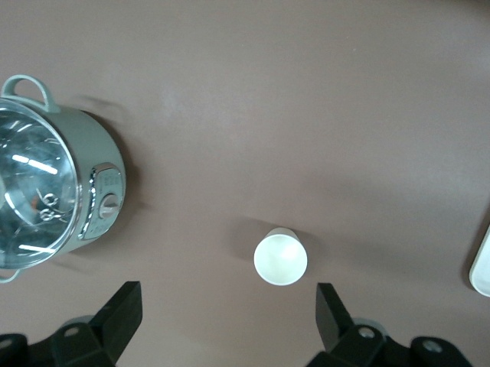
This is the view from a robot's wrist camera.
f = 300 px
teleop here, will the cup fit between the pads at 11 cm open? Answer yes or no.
Yes.
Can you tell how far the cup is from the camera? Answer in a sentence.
Judging by eye, the cup is 44.4 cm from the camera.
